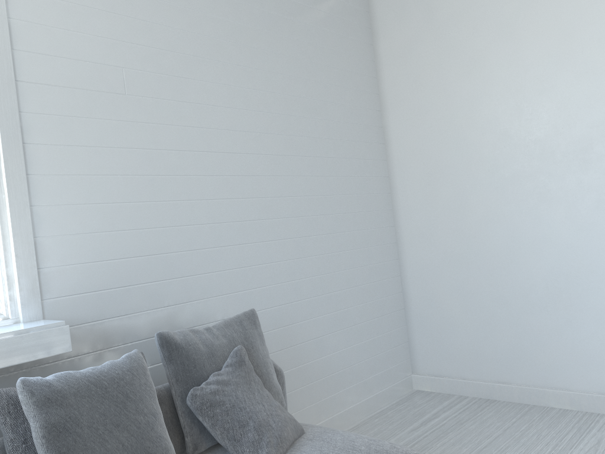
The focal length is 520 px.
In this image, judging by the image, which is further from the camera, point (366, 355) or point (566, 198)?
point (366, 355)

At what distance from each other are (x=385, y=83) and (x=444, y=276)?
1759 millimetres

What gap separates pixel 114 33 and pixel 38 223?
1127 mm

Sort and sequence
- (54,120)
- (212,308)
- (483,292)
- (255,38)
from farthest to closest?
(483,292)
(255,38)
(212,308)
(54,120)

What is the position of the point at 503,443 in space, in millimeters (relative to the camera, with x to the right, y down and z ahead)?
(1280, 1321, 3343)

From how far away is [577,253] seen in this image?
367 cm

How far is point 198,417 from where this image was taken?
90.9 inches

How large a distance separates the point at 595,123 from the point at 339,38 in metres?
2.04

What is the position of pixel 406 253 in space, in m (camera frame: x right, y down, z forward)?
(0.92, 0.15, 4.61)

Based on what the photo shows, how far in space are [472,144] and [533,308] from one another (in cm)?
133

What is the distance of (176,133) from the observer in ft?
10.1

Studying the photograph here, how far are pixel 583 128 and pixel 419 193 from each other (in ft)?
4.38

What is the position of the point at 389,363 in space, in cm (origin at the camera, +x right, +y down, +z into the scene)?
(74, 108, 444)

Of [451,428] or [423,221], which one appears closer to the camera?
[451,428]

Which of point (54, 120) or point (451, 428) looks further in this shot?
point (451, 428)

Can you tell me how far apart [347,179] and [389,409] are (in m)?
1.88

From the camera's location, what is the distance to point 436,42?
4261mm

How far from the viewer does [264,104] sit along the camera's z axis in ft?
11.9

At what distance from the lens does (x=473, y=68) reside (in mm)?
4075

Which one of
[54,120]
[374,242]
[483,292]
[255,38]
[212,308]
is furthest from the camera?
[374,242]

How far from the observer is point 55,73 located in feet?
8.51

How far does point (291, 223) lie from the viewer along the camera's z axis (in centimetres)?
372

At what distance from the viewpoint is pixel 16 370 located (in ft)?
7.71
